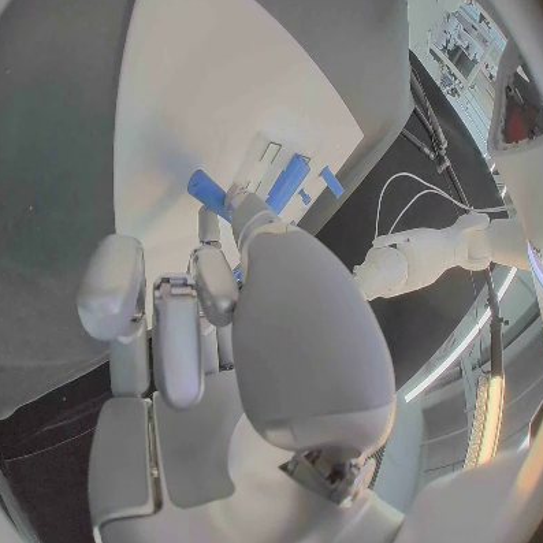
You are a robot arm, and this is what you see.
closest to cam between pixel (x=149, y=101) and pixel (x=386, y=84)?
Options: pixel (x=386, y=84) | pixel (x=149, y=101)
pixel (x=149, y=101)

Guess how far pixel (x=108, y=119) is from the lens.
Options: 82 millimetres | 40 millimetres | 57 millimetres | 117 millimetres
57 millimetres

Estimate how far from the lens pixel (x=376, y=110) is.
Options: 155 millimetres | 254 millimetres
254 millimetres

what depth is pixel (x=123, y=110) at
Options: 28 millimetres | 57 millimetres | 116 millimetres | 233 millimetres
57 millimetres

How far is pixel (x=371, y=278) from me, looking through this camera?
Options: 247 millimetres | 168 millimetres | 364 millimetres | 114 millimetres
364 millimetres

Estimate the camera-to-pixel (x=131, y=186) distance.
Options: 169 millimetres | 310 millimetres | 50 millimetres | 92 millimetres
92 millimetres

